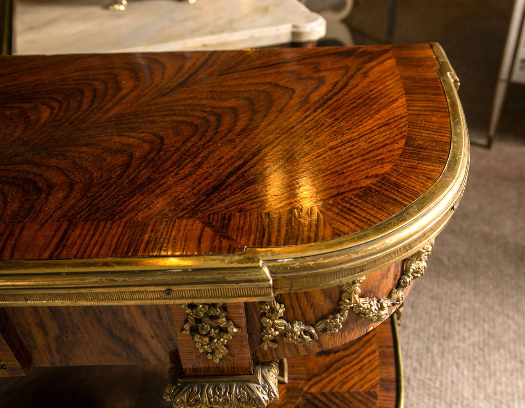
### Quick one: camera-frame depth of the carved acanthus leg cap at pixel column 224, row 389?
62.6 cm

